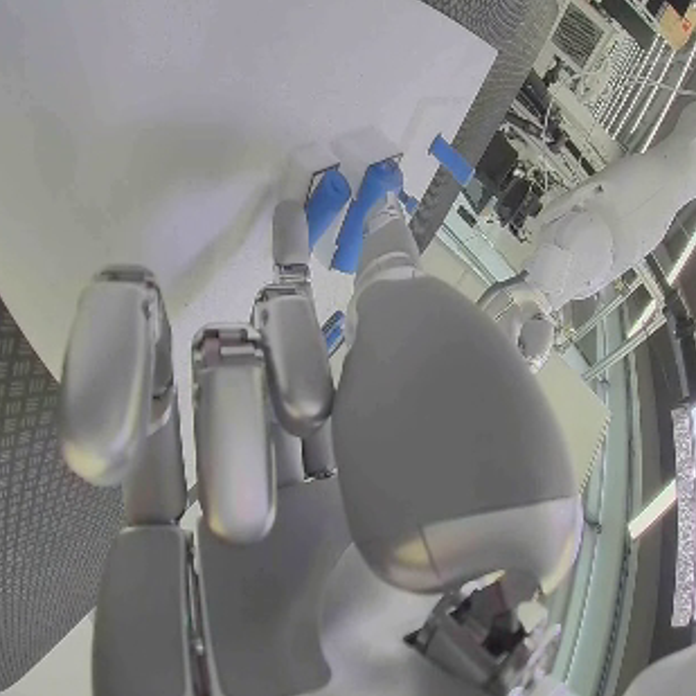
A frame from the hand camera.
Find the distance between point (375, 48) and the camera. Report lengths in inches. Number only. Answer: 4.3
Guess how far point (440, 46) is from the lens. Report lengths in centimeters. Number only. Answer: 14.7
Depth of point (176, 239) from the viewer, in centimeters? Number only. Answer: 9.6
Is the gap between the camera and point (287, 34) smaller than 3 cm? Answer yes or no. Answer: No
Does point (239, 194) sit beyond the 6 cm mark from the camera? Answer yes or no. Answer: Yes
